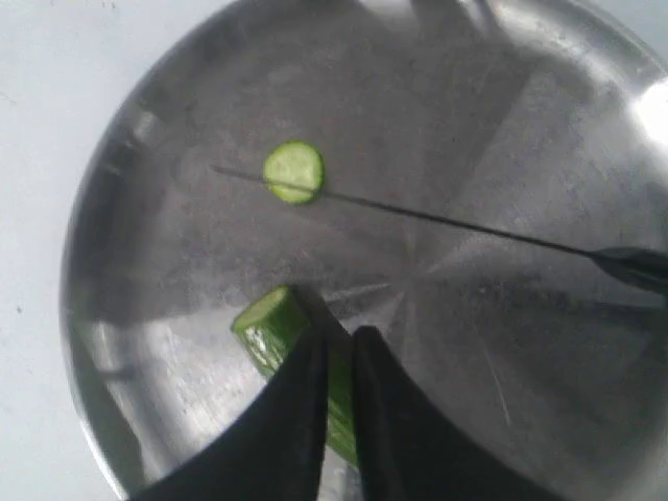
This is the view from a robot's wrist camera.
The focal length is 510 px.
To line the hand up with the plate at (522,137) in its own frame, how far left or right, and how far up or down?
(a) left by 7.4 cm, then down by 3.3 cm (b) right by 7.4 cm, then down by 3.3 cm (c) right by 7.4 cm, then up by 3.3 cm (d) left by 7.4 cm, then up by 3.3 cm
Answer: (c) right by 7.4 cm, then up by 3.3 cm
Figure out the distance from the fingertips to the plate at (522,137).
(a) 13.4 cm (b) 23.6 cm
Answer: (a) 13.4 cm
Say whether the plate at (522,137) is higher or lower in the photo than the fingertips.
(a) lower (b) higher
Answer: (b) higher
